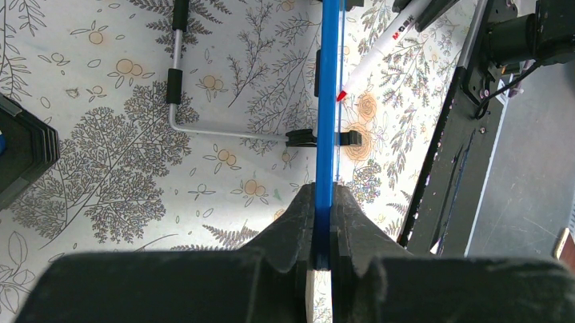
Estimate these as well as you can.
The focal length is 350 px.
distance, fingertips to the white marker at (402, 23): 10.1 centimeters
